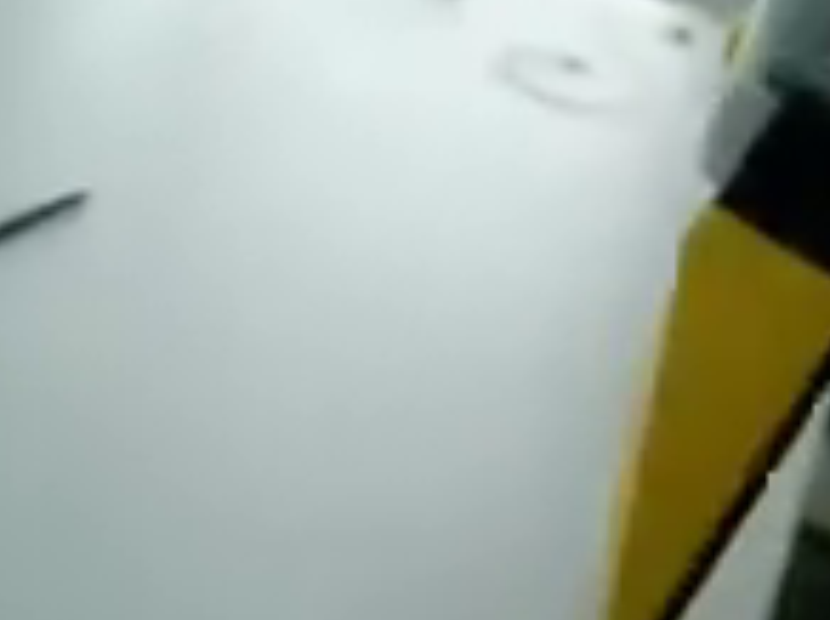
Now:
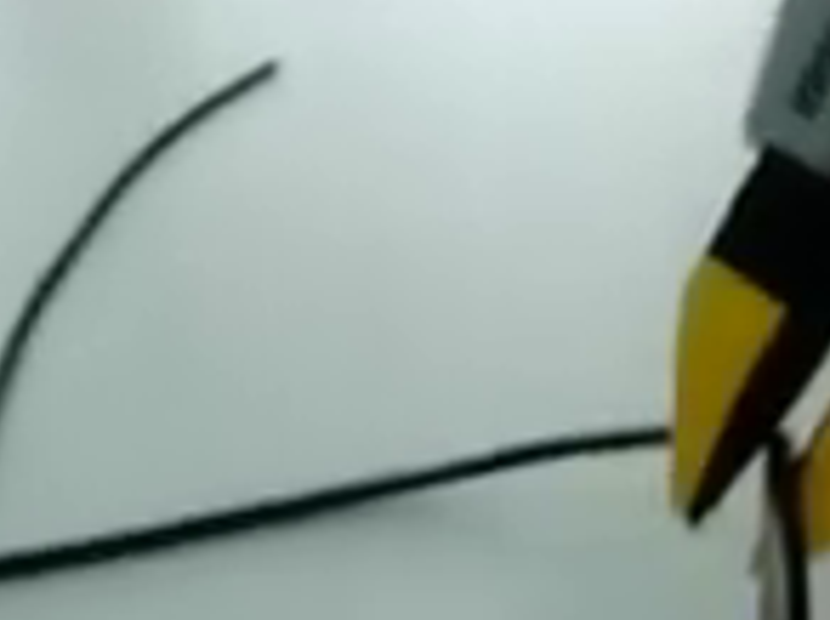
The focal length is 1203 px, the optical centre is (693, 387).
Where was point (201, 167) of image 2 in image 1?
[5, 293]
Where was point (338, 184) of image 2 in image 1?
[129, 351]
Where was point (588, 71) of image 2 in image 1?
[393, 304]
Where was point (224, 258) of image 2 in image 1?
[5, 392]
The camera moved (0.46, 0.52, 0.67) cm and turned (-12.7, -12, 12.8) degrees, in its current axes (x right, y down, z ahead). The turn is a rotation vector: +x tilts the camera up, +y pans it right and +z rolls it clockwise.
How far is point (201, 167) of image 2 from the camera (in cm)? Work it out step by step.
In image 1: (5, 293)
Lens distortion: too large to triangulate
Depth by eye: about 45.1 cm
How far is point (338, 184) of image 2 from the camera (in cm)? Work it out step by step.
In image 1: (129, 351)
Lens distortion: too large to triangulate
Depth by eye: about 44.7 cm
